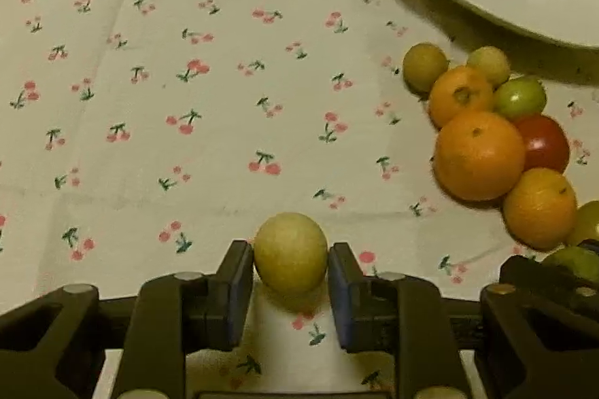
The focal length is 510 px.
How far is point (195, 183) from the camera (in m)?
0.208
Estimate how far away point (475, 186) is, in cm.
20.6
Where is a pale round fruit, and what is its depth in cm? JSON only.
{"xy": [288, 247], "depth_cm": 14.8}
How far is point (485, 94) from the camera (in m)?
0.239
